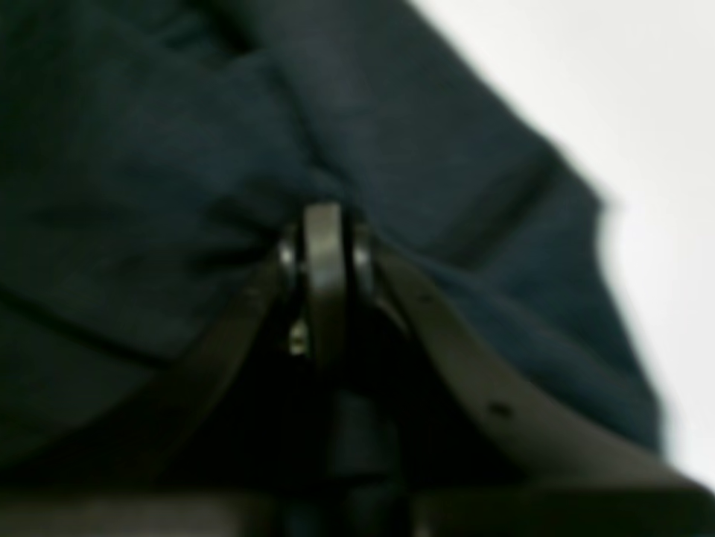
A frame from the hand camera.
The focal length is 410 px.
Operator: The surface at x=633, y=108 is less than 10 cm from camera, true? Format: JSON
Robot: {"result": false}
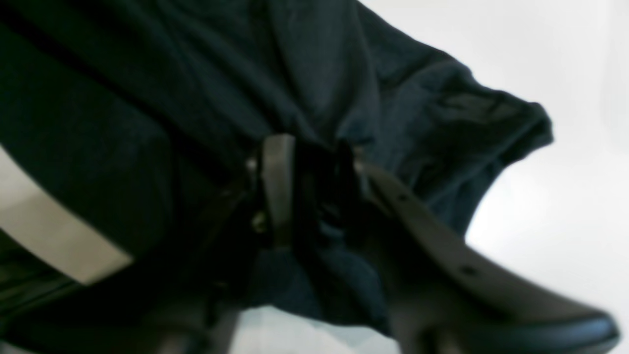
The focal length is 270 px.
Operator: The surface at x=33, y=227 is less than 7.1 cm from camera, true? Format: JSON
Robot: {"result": false}
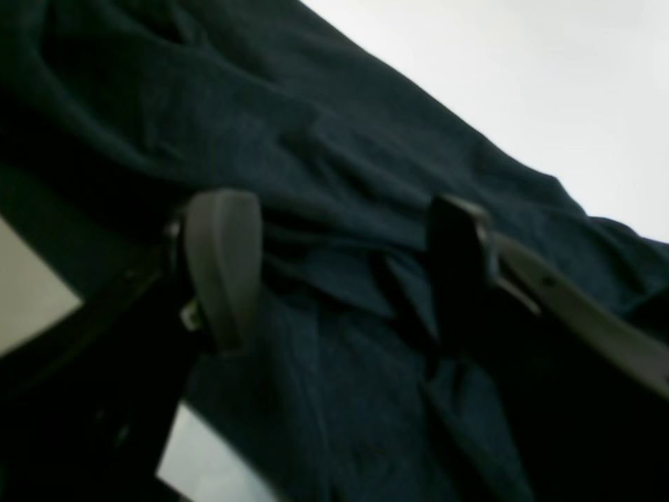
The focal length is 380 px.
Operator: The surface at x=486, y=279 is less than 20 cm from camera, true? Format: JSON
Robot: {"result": true}
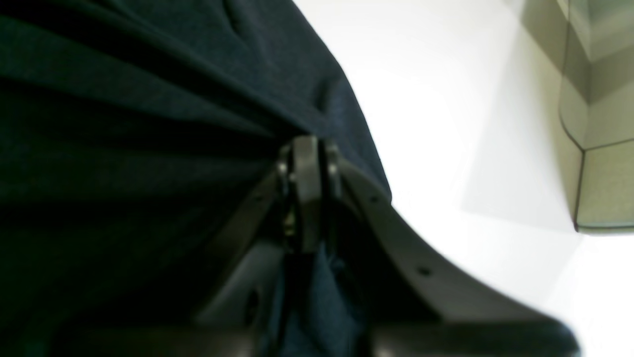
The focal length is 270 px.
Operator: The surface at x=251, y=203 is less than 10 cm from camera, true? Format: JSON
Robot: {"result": true}
